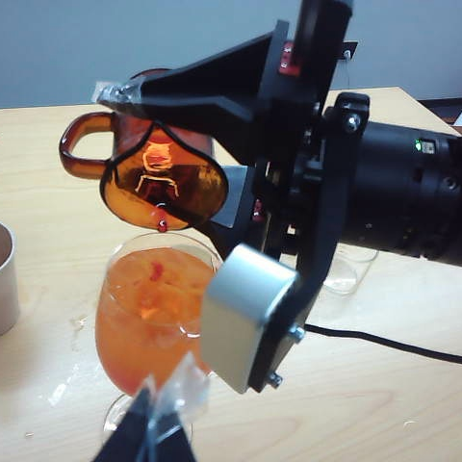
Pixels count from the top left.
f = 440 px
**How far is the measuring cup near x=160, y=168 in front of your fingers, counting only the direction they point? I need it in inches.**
~5.3 inches.

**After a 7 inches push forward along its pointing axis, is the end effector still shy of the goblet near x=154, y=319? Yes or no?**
No.

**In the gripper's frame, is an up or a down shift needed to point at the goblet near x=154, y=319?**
Down.

